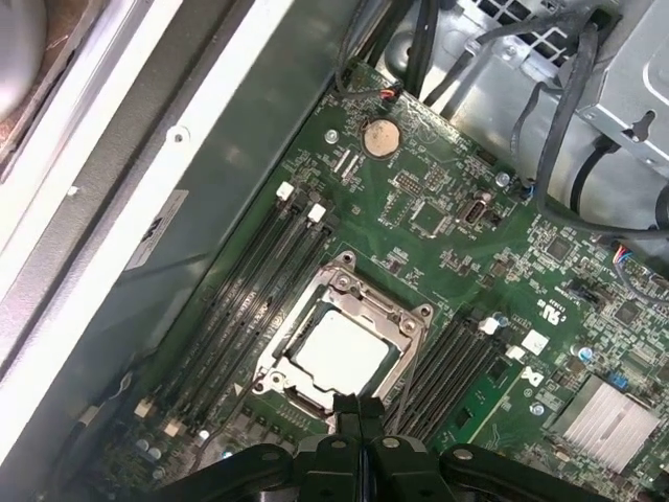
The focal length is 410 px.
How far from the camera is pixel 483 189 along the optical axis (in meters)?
0.24

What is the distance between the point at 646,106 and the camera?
156 millimetres

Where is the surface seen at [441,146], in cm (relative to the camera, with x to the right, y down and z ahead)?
(6.2, -6.3, 23.8)

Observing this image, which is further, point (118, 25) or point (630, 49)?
point (118, 25)

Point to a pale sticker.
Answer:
(155, 235)

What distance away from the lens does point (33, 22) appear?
0.786ft

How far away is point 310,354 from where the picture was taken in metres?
0.24

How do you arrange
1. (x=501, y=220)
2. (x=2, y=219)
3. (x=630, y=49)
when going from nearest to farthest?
(x=630, y=49) → (x=501, y=220) → (x=2, y=219)

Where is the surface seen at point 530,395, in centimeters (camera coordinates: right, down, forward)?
(12.2, 8.7, 25.5)

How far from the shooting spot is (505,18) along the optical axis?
0.749 ft

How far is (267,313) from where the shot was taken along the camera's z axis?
24.5cm

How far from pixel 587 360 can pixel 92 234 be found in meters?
0.27

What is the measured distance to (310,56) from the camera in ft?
0.56

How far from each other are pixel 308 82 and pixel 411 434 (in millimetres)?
210

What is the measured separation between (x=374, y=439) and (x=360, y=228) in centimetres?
14.5

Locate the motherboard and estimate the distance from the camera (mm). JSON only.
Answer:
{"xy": [439, 263], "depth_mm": 246}

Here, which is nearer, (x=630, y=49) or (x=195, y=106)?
(x=195, y=106)

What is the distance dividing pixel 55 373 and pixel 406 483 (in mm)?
84

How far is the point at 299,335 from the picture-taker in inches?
9.68

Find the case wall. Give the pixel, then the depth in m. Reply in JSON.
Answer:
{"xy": [210, 137], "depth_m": 0.094}
